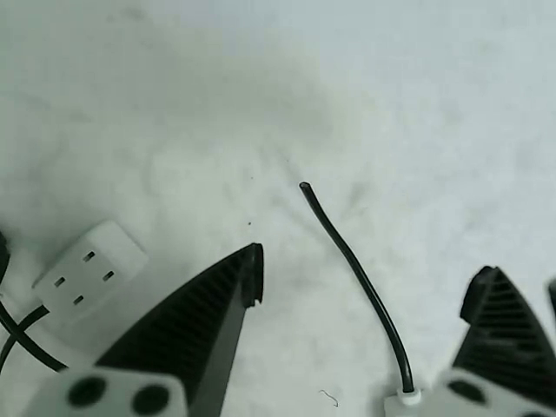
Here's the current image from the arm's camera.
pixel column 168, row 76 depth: 7.2 in.
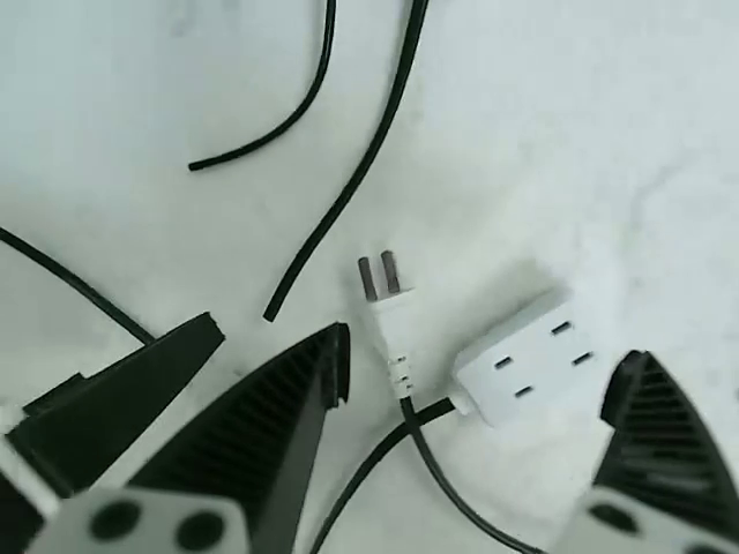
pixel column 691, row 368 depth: 7.5 in.
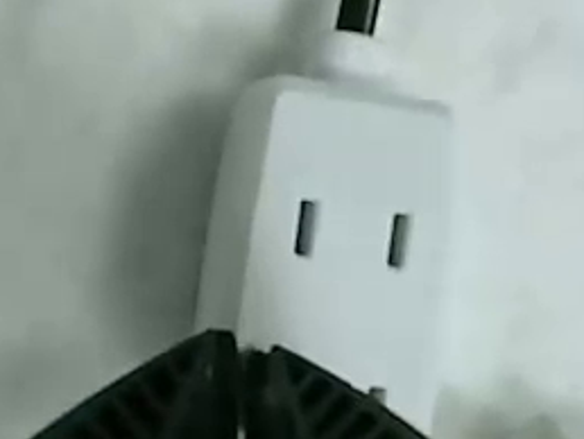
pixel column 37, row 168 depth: 5.9 in.
